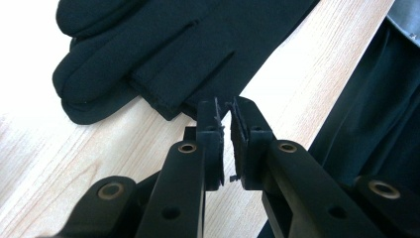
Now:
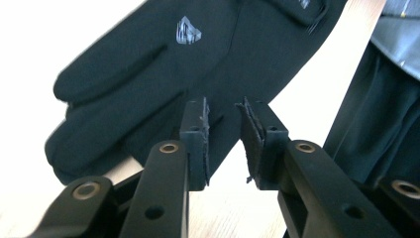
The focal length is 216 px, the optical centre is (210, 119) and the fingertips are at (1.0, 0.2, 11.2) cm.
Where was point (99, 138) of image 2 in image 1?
[106, 71]
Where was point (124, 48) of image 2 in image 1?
out of view
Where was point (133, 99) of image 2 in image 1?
[139, 31]
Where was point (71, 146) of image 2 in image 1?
[79, 79]
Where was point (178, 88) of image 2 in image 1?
[187, 19]
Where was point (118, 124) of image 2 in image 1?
[124, 57]
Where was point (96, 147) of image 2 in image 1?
[103, 80]
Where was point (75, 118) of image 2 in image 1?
[81, 50]
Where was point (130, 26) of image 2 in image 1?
out of view
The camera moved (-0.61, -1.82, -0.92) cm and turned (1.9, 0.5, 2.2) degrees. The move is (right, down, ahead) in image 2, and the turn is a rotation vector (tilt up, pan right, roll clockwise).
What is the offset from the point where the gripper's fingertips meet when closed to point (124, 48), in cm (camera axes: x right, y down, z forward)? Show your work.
Match in image 1: out of view, so can't triangulate
Estimated depth ≈ 11.7 cm
Right of the camera = (x - centre x) * depth / focal length = (124 - 210) * 11.7 / 216 = -4.7 cm
Down from the camera = (y - centre y) * depth / focal length = (48 - 119) * 11.7 / 216 = -3.8 cm
From the fingertips = (right, down, depth) - fingertips = (-4.7, -3.8, 11.7) - (1.0, 0.2, 11.2) = (-5.7, -4.0, 0.5) cm
Would closing now pinch that exact spot? no
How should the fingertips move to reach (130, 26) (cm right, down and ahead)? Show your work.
Match in image 1: out of view, so can't triangulate
Estimated depth ≈ 12.0 cm
Right of the camera = (x - centre x) * depth / focal length = (130 - 210) * 12.0 / 216 = -4.4 cm
Down from the camera = (y - centre y) * depth / focal length = (26 - 119) * 12.0 / 216 = -5.2 cm
From the fingertips = (right, down, depth) - fingertips = (-4.4, -5.2, 12.0) - (1.0, 0.2, 11.2) = (-5.4, -5.4, 0.8) cm
Would closing now pinch that exact spot? no
